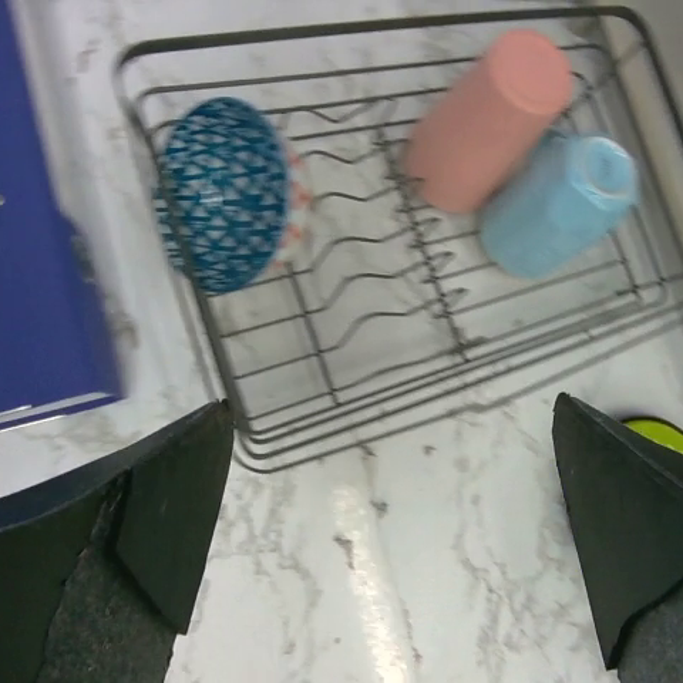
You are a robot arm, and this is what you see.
Could you estimate how far the small blue patterned bowl at (224,157) is from the camera?
Options: 22cm | 15cm | 33cm
=> 33cm
how long the small blue patterned bowl at (224,157) is?
Options: 6cm | 45cm | 23cm | 11cm
=> 11cm
